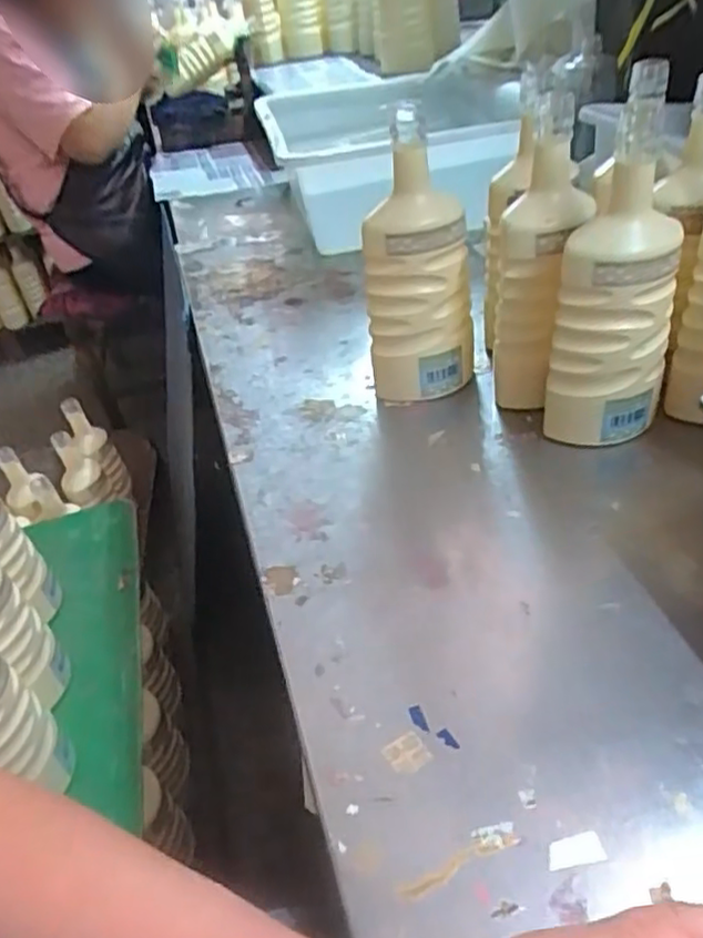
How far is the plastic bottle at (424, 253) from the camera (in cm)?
66.0
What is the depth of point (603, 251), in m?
0.54
